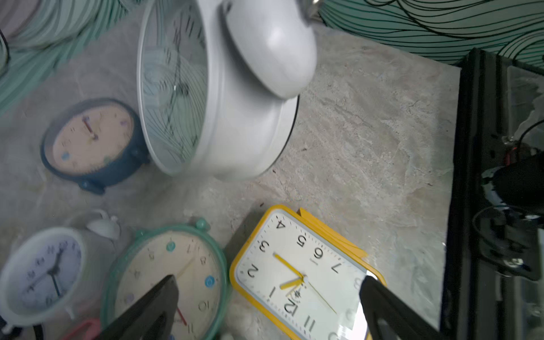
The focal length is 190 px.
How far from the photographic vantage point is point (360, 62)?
1.238 feet

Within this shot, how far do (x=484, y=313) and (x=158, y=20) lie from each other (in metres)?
0.420

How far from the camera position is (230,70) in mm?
90

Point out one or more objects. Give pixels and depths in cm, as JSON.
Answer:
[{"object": "teal round clock", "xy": [190, 289], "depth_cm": 20.3}, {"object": "yellow rectangular clock", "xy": [303, 273], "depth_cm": 20.3}]

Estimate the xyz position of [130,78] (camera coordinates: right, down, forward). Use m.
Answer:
(-0.258, -0.166, 0.356)

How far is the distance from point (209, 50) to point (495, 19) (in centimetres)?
57.5

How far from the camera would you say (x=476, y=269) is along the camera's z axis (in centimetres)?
23.2

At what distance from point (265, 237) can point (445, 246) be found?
235 millimetres

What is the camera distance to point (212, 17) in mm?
82

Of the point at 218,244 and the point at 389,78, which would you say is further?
the point at 389,78

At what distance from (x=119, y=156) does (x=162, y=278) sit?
0.525 ft

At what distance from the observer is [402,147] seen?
0.990ft

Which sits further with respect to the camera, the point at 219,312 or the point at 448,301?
the point at 448,301

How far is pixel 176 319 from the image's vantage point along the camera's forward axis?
0.192 meters

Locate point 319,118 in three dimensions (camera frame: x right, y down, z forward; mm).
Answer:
(87, -87, 324)

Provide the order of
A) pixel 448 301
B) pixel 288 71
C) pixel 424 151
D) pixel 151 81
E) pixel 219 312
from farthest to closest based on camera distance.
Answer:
pixel 424 151, pixel 448 301, pixel 219 312, pixel 151 81, pixel 288 71

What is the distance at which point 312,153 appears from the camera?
29.6 cm

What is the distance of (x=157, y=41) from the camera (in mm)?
150
